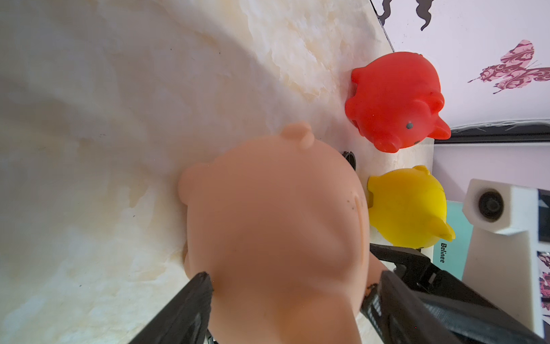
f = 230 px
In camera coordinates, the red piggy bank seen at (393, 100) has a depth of 0.243m.
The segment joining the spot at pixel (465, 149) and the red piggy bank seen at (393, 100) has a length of 0.733m.
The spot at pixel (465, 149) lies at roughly 0.742m from the camera.
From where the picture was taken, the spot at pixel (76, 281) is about 0.120m away.
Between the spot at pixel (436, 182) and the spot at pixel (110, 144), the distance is 0.374m.
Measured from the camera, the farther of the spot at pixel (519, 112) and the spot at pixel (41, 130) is the spot at pixel (519, 112).
